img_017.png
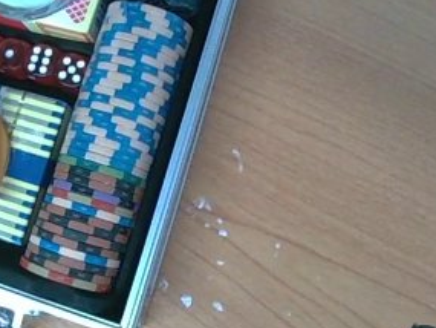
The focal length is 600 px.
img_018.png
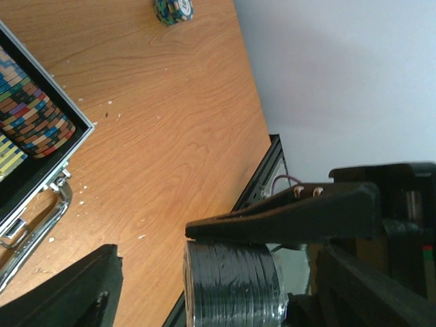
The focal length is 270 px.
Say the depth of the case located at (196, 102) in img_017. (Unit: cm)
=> 24.8
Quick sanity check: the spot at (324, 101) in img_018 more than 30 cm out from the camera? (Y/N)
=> Y
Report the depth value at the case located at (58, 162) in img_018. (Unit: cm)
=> 20.9
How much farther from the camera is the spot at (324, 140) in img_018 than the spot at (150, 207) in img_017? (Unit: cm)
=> 47.6
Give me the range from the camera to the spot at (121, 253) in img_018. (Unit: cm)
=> 29.5
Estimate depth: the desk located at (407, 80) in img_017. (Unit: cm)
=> 27.5
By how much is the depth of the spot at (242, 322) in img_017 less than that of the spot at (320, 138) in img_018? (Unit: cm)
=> 45.7
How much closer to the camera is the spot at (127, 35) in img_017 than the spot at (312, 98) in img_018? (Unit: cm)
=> 43.5
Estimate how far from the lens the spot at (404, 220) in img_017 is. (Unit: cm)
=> 26.7
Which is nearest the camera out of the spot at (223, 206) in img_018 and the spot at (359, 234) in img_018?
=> spot at (359, 234) in img_018
